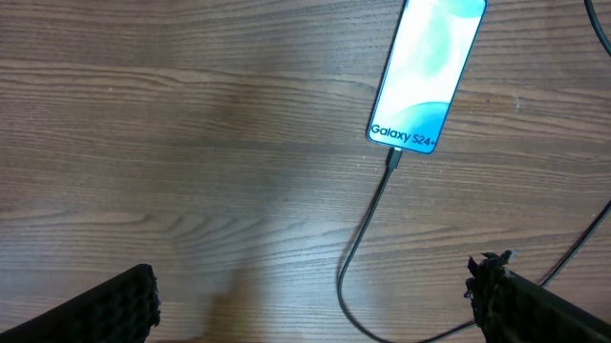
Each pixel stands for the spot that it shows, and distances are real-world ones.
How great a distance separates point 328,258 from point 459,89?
0.240 m

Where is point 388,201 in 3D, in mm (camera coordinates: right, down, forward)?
(94, 34, 357)

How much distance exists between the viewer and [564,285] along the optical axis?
396 millimetres

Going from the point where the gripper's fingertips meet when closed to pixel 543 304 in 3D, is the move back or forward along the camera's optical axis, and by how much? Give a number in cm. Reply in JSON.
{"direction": "back", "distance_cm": 2.6}

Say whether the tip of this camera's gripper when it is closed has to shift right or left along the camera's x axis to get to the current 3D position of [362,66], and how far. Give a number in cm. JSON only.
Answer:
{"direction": "right", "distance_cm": 5.7}

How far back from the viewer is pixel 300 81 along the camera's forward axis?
1.037 ft

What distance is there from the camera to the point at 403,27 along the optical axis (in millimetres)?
295

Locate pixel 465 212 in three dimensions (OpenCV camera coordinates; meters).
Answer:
(0.187, 0.048, 0.363)

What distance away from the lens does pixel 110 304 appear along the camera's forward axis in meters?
0.072

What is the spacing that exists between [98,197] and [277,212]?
0.669ft

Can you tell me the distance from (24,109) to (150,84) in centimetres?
13.7

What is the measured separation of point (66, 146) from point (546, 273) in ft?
1.934

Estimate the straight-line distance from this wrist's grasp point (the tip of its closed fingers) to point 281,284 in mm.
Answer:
314

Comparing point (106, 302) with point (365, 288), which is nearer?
point (106, 302)

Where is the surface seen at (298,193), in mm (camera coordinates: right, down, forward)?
(-9, 25, 352)

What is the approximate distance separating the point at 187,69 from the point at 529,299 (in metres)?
0.323

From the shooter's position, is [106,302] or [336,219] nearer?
[106,302]

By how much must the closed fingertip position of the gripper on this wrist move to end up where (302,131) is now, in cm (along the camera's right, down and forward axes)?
(-0.3, -7.7, 23.6)

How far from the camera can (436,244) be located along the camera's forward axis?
0.375m

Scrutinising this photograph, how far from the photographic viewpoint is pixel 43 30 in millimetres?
298

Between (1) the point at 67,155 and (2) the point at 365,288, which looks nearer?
(1) the point at 67,155

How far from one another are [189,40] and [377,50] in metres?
0.186

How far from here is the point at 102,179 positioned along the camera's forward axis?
344mm

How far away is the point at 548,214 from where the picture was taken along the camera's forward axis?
36.6 centimetres

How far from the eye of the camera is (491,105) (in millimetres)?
326
